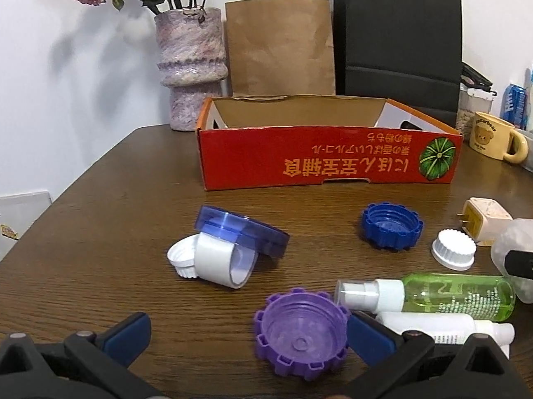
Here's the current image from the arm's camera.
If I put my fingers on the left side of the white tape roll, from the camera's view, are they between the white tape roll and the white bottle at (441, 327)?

no

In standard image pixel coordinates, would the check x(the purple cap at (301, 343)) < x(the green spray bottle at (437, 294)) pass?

yes

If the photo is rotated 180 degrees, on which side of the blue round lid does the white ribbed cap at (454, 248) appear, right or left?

left

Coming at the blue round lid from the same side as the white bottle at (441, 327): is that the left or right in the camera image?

right

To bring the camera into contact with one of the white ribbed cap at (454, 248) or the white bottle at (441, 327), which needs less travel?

the white bottle

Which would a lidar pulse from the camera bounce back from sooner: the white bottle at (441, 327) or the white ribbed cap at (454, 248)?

the white bottle

